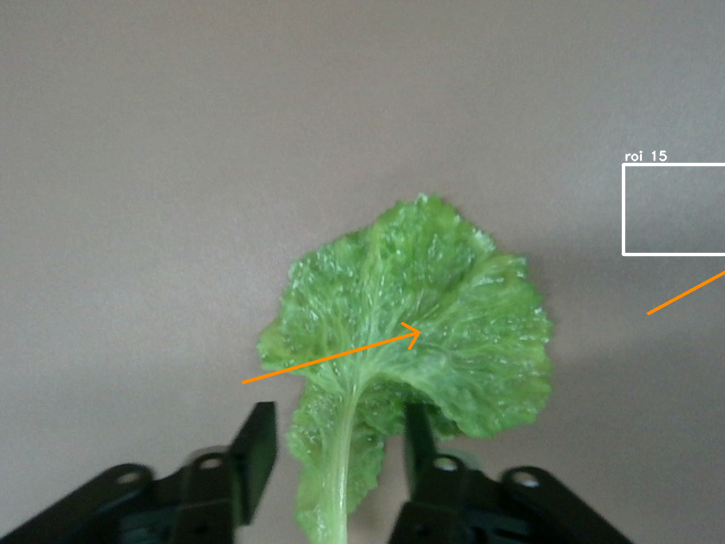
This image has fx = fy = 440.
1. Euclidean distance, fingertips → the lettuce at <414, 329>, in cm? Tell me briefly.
Around 5.8 cm, I'd say.
